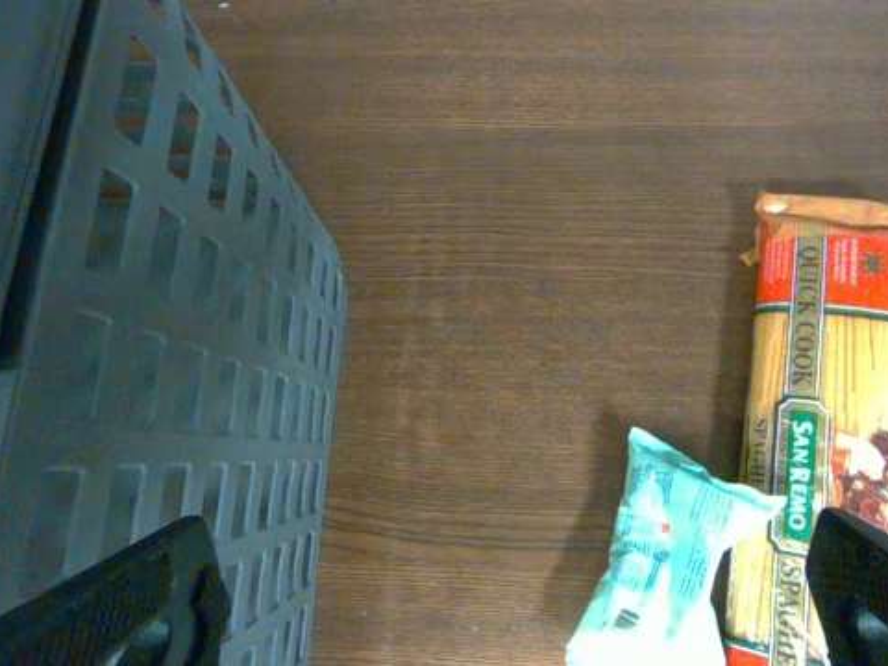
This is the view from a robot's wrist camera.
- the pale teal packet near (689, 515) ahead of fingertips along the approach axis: 16.6cm
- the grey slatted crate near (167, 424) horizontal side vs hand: Left
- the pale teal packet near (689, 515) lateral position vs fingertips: Right 8.9cm
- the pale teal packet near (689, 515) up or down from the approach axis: Down
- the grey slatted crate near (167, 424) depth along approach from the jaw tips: 7.8cm
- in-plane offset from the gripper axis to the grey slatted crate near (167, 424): Left 10.4cm / down 3.1cm
